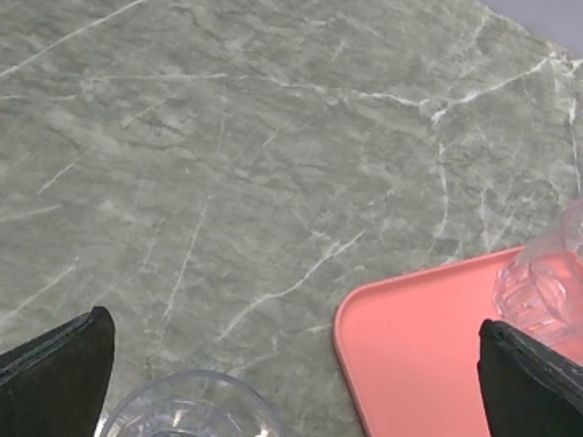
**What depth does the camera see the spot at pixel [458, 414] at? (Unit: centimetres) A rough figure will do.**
It's about 40 centimetres away.

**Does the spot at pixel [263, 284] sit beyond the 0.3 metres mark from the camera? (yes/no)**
yes

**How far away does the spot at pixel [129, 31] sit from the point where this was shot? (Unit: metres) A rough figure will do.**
Roughly 0.46 metres from the viewpoint.

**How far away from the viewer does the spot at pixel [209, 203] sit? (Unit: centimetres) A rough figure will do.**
Its depth is about 42 centimetres.

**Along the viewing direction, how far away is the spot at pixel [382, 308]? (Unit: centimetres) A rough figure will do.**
Maybe 42 centimetres.

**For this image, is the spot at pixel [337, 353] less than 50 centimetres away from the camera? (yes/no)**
yes

